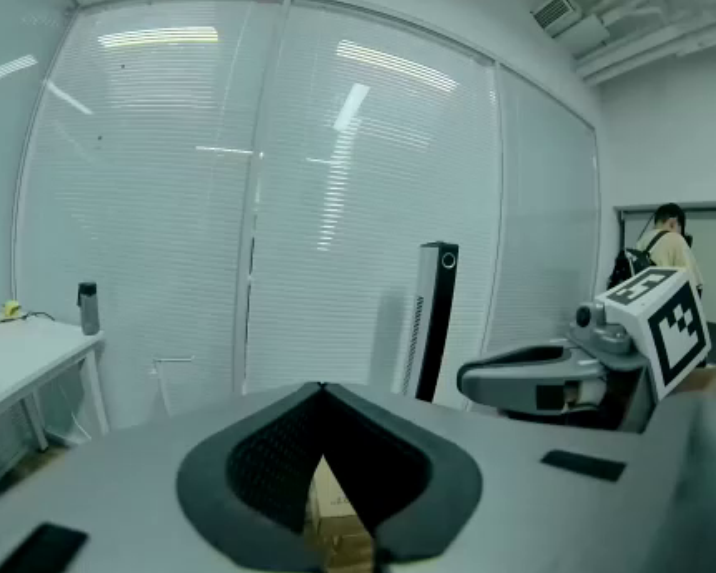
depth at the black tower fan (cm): 77.6
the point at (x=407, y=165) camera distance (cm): 99.5
